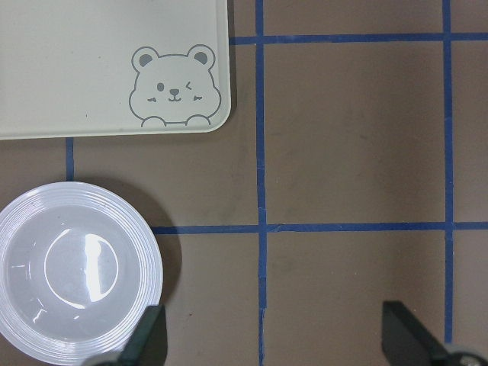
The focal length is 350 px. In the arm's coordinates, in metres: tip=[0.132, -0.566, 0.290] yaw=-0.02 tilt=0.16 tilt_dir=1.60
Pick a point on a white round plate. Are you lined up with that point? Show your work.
White round plate: pixel (81, 266)
Spot straight below the gripper: (258, 238)
Error right in the picture ~ -0.224 m
Error up in the picture ~ -0.031 m
Picture right, in the arm's axes = (cos(yaw), sin(yaw)) = (cos(-0.02), sin(-0.02)) = (1.000, -0.020)
Picture up, in the arm's axes = (-sin(yaw), cos(yaw)) = (0.020, 1.000)
Move = error right * picture right + error up * picture up = -0.224 * (1.000, -0.020) + (-0.031) * (0.020, 1.000) = (-0.225, -0.027) m
Target = tip + move = (0.132, -0.566) + (-0.225, -0.027) = (-0.093, -0.593) m
Distance to move = sqrt((-0.225)**2 + (-0.027)**2) = 0.227 m
Lined up (within 0.02 m)? 0.227 >= 0.02, so no
